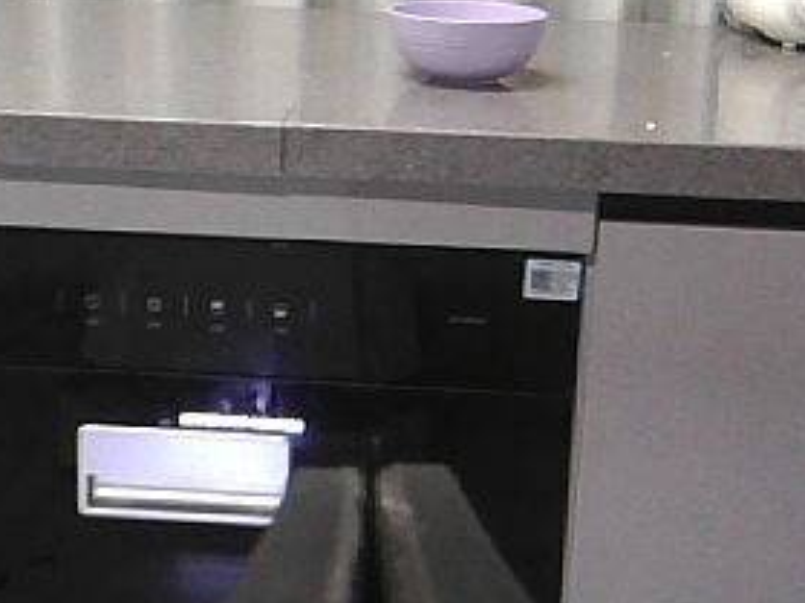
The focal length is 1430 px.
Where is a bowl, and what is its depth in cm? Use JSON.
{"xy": [454, 41], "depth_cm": 112.1}
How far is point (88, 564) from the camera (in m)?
1.114
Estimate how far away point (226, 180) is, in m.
1.018
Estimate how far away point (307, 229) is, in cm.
102.6
